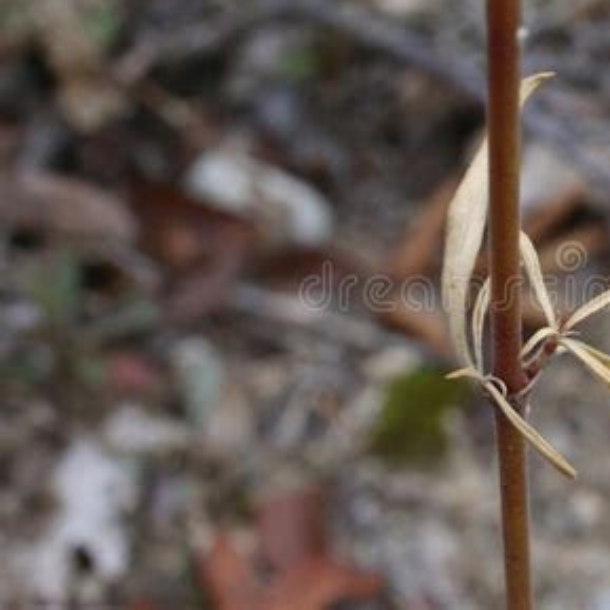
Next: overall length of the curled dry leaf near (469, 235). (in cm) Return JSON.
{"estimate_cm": 4.3}
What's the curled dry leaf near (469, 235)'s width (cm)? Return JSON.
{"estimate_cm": 0.6}
